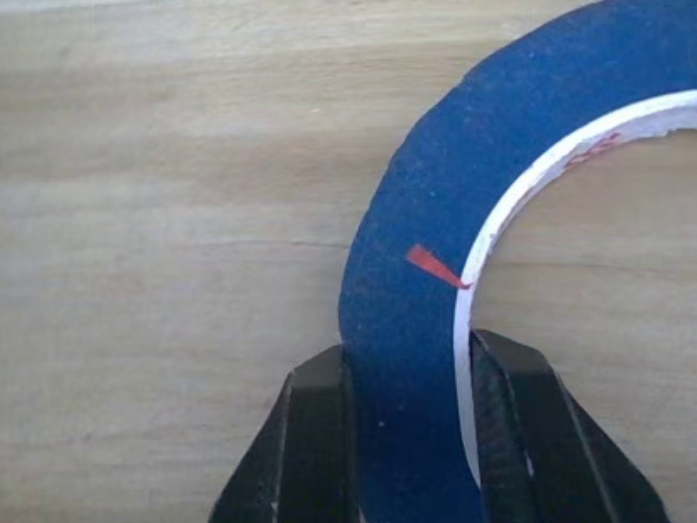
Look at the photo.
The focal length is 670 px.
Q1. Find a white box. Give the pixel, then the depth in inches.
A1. not in this picture

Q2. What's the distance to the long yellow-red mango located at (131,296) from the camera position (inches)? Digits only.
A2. no long yellow-red mango in this image

